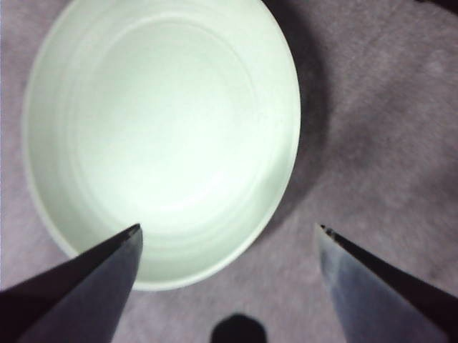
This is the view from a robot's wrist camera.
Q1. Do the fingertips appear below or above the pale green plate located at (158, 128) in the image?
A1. below

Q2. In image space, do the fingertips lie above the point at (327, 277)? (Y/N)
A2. Y

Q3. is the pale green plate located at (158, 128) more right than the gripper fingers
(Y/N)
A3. N

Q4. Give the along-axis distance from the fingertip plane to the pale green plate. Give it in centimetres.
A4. 10.5

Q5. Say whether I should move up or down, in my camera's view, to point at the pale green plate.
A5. up

